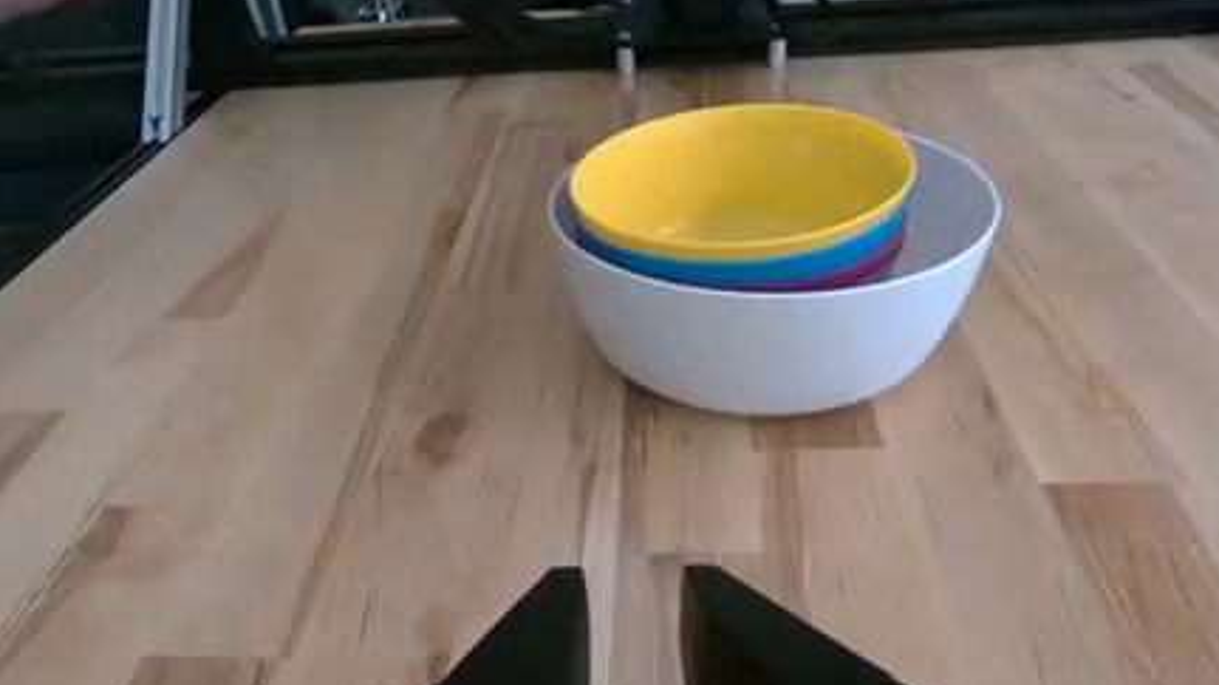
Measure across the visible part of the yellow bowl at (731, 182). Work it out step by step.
Actual span ≈ 12.0 cm
Edge pixels: (569, 189), (914, 173)
Span in pixels = √((914 − 569)² + (189 − 173)²) = 345 px
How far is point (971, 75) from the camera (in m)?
0.62
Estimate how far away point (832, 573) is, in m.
0.27
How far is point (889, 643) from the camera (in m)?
0.25
